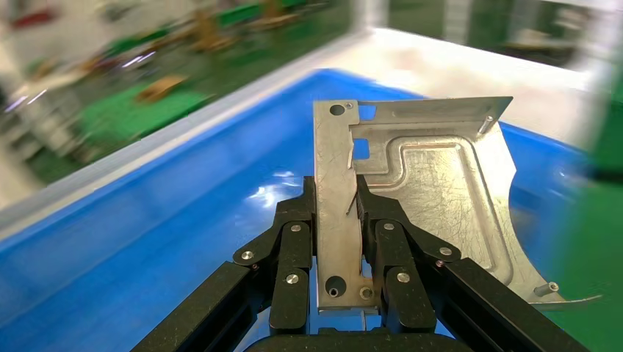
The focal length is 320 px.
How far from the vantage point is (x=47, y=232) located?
382 mm
